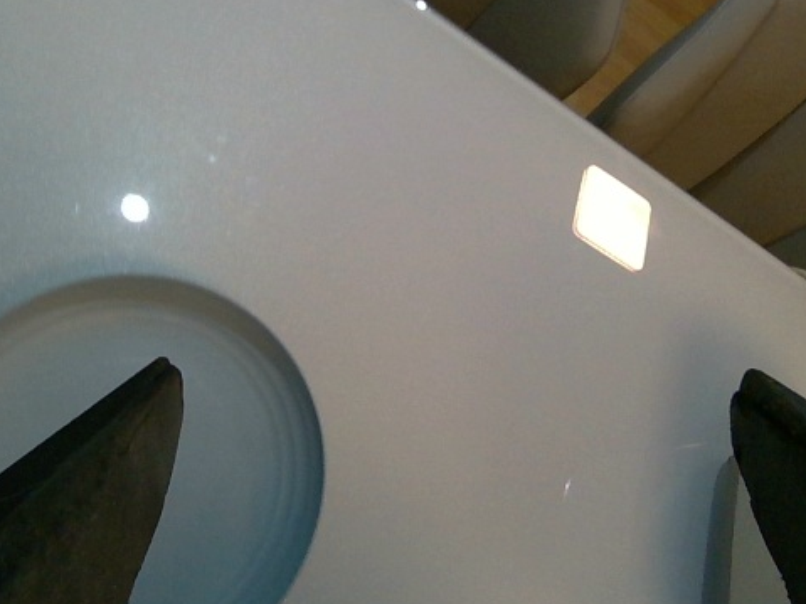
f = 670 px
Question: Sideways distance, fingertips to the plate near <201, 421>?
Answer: left by 0.113 m

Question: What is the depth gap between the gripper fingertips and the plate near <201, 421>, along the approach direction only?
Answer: 0.191 m

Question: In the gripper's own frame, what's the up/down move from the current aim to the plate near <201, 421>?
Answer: down by 0.196 m

